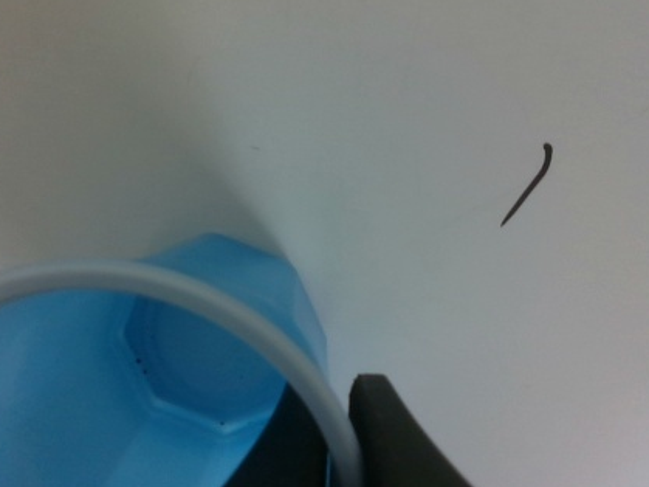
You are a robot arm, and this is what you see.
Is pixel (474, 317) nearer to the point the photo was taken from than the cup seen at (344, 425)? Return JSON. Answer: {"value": false}
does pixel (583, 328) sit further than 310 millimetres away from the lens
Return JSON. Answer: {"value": false}
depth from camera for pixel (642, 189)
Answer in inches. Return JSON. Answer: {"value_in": 6.0}
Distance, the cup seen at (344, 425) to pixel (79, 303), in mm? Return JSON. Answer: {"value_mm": 78}
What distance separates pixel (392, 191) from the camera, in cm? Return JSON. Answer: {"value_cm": 15.3}
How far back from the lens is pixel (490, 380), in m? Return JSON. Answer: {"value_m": 0.161}
